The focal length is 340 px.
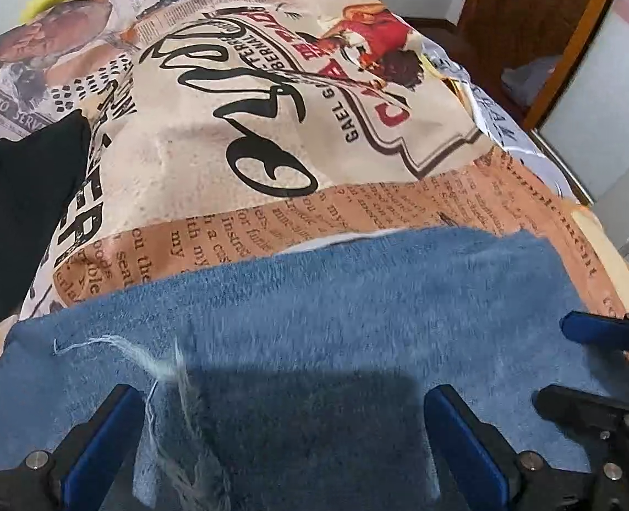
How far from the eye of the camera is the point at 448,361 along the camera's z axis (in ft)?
0.392

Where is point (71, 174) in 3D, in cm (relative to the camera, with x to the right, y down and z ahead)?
(-21.0, -7.9, 23.6)

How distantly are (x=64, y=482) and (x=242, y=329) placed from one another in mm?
79

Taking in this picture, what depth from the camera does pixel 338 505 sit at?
0.082 metres

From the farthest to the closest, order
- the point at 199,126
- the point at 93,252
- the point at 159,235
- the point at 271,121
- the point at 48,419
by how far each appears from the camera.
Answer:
the point at 271,121, the point at 199,126, the point at 159,235, the point at 93,252, the point at 48,419

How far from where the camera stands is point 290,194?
221 millimetres

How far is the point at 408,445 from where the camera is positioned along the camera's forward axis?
0.098 meters

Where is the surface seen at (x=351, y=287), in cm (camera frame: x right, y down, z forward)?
(1.4, 1.2, 13.1)

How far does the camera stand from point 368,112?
258 millimetres

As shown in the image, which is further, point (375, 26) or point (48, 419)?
point (375, 26)

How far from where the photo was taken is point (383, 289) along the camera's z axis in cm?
13.0

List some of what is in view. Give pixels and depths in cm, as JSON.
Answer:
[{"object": "folded jeans", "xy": [308, 324], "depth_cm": 11.8}, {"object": "bed cover", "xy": [227, 120], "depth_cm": 19.9}]

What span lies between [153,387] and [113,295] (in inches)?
1.97

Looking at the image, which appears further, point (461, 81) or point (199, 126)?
point (461, 81)

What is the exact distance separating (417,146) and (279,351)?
23.6 centimetres

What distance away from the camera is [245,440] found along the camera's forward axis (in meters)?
0.091

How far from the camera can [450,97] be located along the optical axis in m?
0.343

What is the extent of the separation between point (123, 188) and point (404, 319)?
0.522 ft
